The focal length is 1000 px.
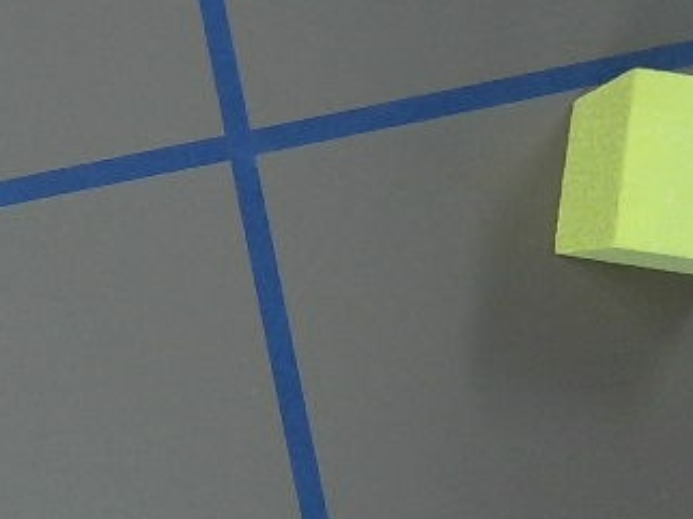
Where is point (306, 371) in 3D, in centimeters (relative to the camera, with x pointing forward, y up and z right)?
(39.2, -4.3, -1.6)

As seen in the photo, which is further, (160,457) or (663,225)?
(160,457)

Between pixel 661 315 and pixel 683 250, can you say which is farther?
pixel 661 315

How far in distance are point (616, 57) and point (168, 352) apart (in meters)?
0.212

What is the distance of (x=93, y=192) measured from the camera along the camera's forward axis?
0.381 meters

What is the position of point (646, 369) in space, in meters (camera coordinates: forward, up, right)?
(0.409, -0.042, 0.115)

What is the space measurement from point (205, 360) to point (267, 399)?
28 millimetres

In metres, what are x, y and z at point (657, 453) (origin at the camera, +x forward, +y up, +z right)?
(0.409, -0.074, 0.119)

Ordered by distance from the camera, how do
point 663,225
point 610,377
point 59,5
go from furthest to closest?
point 610,377, point 59,5, point 663,225

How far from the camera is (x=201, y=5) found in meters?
0.388

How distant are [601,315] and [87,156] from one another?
210 mm

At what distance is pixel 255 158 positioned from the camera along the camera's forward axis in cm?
39.0

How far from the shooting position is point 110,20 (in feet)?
1.258

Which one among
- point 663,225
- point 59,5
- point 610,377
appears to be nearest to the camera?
point 663,225

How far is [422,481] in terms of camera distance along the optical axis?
1.303ft

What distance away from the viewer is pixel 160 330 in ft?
1.262

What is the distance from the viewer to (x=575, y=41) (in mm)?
408

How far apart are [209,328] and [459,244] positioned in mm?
103

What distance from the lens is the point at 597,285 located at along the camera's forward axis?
407 mm

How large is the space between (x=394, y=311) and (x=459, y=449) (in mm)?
58

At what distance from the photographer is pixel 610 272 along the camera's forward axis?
0.407 metres

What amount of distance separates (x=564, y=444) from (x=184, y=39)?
21.6 cm

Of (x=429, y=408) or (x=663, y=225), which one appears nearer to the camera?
(x=663, y=225)
